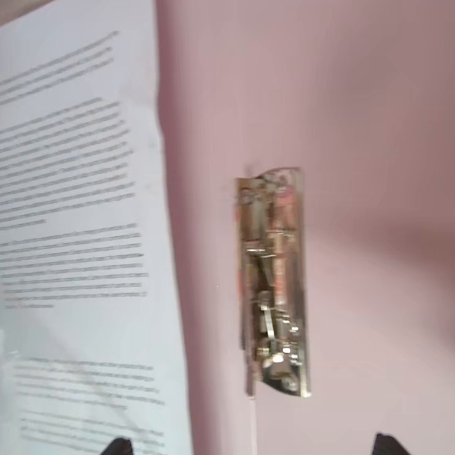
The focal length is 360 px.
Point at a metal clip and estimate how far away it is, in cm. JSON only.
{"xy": [268, 205], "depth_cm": 16.7}
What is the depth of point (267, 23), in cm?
15.7
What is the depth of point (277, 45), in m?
0.155
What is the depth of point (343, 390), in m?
0.153
